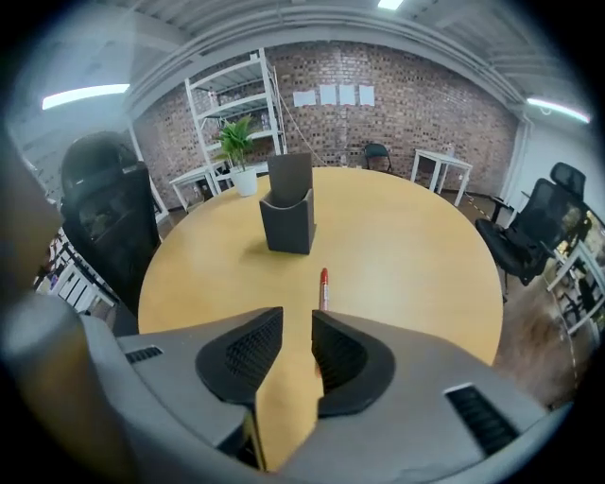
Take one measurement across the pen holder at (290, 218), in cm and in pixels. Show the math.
True size: about 17.5 cm
Edges: (284, 154), (289, 252)
Size in pixels = sqrt((289 - 284)^2 + (252 - 154)^2) = 98 px
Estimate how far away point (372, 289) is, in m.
0.18
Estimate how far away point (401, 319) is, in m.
0.14
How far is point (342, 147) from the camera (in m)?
1.84
